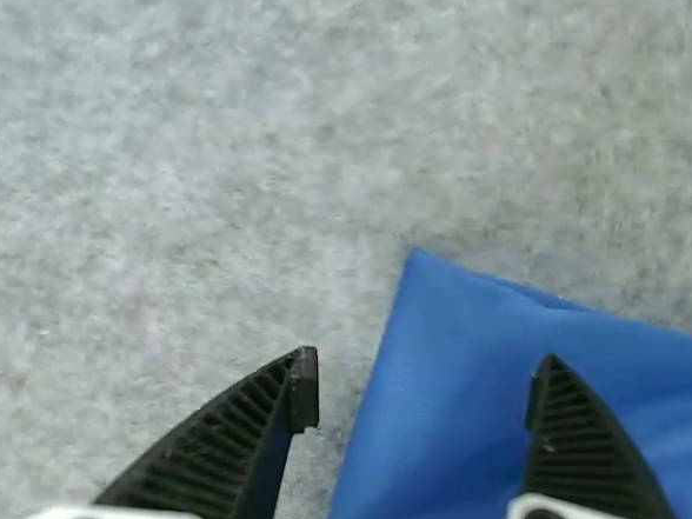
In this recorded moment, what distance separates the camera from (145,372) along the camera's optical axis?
0.574ft

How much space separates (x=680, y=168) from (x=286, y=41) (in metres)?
0.132

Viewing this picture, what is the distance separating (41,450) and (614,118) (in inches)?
8.45

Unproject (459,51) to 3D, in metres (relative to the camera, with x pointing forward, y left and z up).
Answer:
(0.162, -0.034, 0.063)

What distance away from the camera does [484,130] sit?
0.551ft

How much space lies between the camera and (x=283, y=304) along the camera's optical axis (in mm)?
174

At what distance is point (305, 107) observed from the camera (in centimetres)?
16.2

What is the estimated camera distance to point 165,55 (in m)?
0.155

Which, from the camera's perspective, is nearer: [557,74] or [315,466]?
[557,74]

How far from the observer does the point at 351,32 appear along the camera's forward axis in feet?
0.520

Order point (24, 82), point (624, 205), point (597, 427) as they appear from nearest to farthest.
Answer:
point (597, 427) < point (24, 82) < point (624, 205)

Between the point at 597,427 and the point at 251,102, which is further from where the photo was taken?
the point at 251,102

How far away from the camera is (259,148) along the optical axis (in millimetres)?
163

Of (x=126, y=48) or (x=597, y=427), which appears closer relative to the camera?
(x=597, y=427)

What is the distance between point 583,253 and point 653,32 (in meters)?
0.071

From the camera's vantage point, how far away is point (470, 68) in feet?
0.536

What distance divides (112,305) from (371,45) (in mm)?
113

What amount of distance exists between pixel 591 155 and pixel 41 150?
0.169 meters

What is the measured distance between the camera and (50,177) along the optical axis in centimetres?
15.9

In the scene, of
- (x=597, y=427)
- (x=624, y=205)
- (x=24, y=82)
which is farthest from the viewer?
(x=624, y=205)

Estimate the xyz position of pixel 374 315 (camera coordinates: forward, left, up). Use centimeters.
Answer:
(17.8, -1.0, -1.9)

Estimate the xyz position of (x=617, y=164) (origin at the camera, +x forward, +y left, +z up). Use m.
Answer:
(0.174, -0.087, 0.031)

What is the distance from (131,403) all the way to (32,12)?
0.399 feet
